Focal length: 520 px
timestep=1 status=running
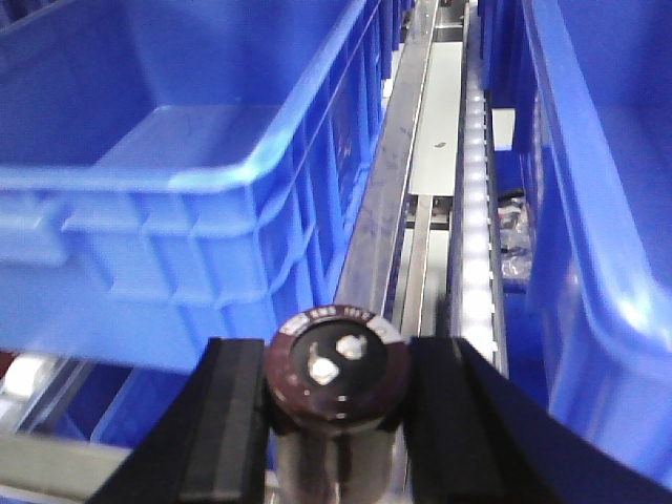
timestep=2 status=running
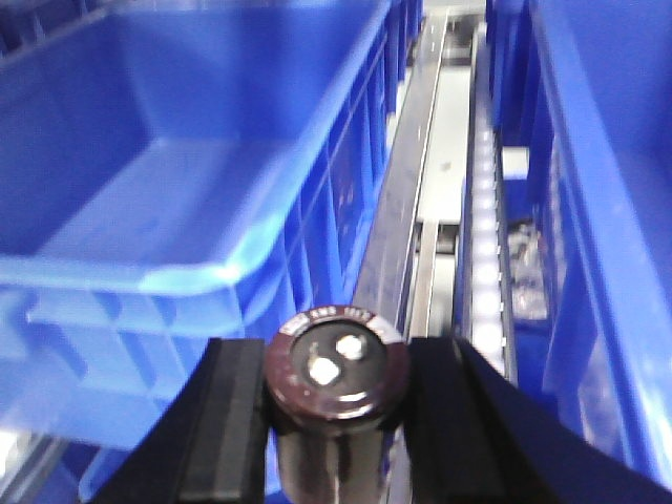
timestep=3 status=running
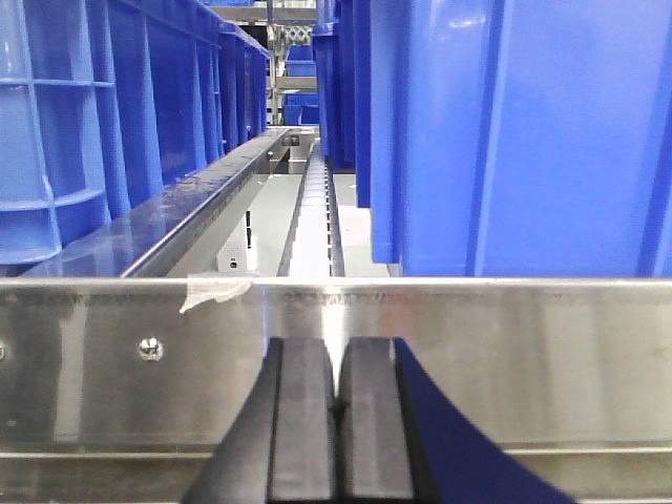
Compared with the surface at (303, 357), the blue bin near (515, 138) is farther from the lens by 0.091 m.
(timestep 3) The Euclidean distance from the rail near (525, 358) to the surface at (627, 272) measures 0.053 m.
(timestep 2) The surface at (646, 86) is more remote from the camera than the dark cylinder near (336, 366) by 0.409 m.
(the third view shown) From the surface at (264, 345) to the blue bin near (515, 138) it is 0.124 m.
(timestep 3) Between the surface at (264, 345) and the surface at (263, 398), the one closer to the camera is the surface at (263, 398).
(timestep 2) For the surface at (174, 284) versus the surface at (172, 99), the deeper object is the surface at (172, 99).
